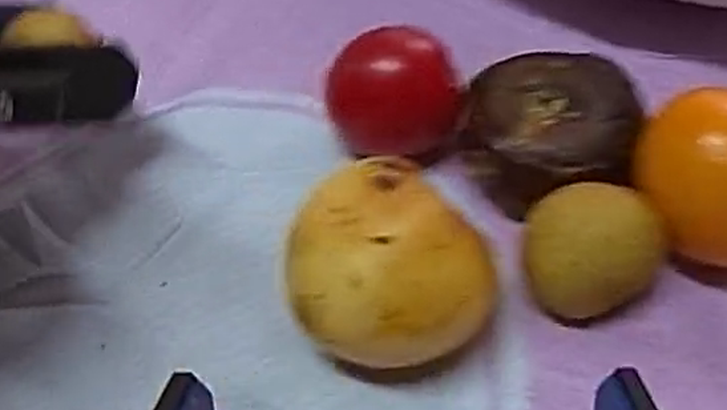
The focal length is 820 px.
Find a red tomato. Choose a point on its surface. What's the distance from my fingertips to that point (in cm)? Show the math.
Where the fingertips would meet: at (417, 408), depth ≈ 12.9 cm
Red tomato: at (391, 85), depth ≈ 17.5 cm
Ahead = object depth - fingertip depth = 17.5 - 12.9 = 4.6 cm
Right of the fingertips ≈ -0.5 cm
Down from the fingertips ≈ -5.7 cm
Total distance = √(ahead² + right² + down²) = √(4.6² + (-0.5)² + (-5.7)²) = 7.3 cm
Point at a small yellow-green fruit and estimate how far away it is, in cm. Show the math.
Pixel: (594, 252)
Edges: (521, 270), (663, 229)
Apparent size = √((663 - 521)² + (270 - 229)²) = 148 px
Real size ≈ 2.8 cm
Distance from the camera = focal length · real size / apparent size = 820 · 2.8 / 148 = 15.5 cm
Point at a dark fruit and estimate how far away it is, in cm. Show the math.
Pixel: (554, 125)
Edges: (461, 142), (641, 104)
Apparent size = √((641 - 461)² + (142 - 104)²) = 184 px
Real size ≈ 4.0 cm
Distance from the camera = focal length · real size / apparent size = 820 · 4.0 / 184 = 17.8 cm
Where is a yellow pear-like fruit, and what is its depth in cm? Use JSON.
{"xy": [388, 268], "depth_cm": 13.7}
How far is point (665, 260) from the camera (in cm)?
16.4
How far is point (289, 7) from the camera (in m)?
0.23
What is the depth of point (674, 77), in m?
0.20
